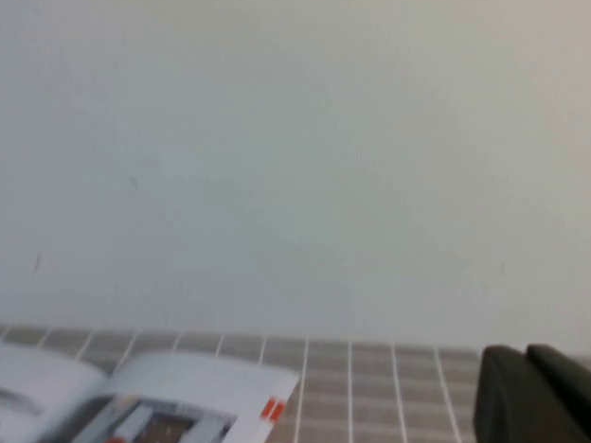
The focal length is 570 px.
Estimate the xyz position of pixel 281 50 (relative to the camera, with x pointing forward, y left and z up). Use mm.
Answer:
(533, 13, 157)

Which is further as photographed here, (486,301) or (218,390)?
(486,301)

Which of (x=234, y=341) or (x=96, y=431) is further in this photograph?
(x=234, y=341)

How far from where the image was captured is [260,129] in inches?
22.12

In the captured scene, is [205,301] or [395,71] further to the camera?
[205,301]

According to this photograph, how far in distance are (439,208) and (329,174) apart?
0.12 m

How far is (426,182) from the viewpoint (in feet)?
1.88

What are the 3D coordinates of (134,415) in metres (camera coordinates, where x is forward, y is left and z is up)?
(0.477, 0.134, -0.161)

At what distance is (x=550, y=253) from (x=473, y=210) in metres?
0.10

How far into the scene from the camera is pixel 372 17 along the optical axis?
0.52 m

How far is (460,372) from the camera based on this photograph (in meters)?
0.61

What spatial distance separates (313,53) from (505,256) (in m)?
0.29

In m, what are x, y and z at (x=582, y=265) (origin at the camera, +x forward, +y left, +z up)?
(0.602, -0.297, -0.046)

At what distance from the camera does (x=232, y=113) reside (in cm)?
55.8

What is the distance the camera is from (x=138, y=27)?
1.751 feet

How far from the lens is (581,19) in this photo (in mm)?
509

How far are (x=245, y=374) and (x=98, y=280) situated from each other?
0.713ft

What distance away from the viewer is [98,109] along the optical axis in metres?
0.57

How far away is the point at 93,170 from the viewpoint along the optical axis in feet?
1.95

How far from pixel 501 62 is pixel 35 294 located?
1.801 ft

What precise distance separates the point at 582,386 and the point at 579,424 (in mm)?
12
